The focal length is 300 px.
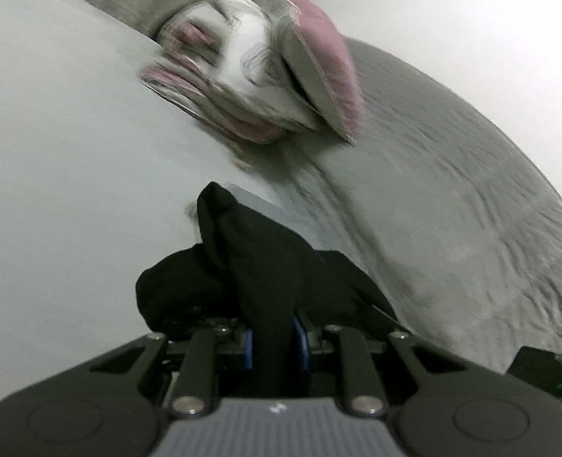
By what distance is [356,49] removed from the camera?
3.767ft

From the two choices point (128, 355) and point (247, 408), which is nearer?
point (247, 408)

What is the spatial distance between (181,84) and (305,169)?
0.46m

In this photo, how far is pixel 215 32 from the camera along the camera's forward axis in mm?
746

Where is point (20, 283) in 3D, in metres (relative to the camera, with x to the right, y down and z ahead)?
(-0.240, 0.046, 0.198)

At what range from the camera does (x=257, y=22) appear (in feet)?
2.72

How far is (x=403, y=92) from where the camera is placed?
2.980 ft

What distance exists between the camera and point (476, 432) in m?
0.04

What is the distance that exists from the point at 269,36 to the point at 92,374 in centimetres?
95.7

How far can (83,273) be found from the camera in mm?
269

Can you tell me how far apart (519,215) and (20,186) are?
0.94 m

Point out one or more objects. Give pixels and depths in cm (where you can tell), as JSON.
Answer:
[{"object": "black garment", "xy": [255, 265]}, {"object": "rumpled grey blanket", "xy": [453, 208], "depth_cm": 66.4}]

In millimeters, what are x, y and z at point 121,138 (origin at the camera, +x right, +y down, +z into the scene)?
(-290, -169, 485)

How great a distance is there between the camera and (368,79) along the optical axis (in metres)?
1.02

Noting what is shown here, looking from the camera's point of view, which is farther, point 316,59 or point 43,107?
point 316,59

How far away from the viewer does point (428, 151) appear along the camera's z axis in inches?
30.33

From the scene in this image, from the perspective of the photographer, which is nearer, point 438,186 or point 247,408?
point 247,408

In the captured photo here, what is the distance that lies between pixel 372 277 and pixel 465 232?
0.828 ft
